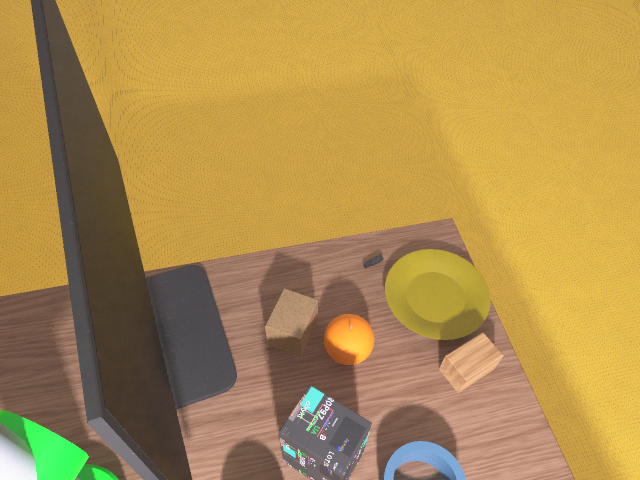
<question>need width of the plate
Measure in inches.</question>
<answer>6.2 in.</answer>
<question>Where along the depth axis is the plate, counting from the camera, in inches?</question>
<answer>33.6 in.</answer>
